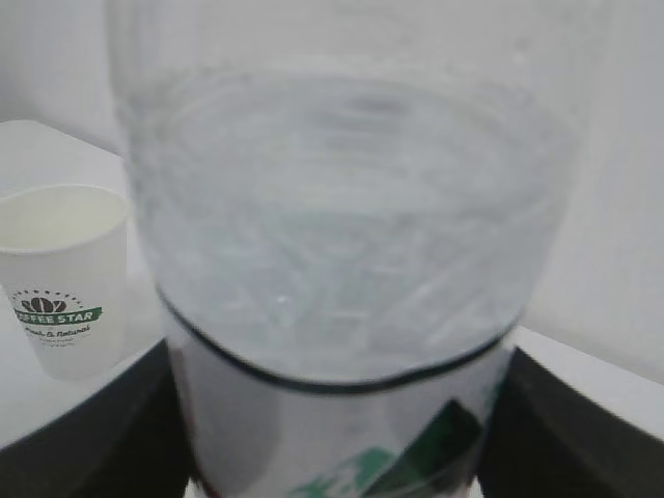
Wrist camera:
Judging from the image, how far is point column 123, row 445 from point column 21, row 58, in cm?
roughly 76.9 centimeters
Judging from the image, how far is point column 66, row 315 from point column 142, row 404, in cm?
roughly 27.2 centimeters
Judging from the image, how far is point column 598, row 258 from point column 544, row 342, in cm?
roughly 8.2 centimeters
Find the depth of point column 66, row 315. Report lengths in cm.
Estimated at 31.2 centimeters.
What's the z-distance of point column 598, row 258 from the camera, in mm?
Roughly 402 millimeters.
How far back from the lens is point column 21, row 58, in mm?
I'd say 682 millimeters.
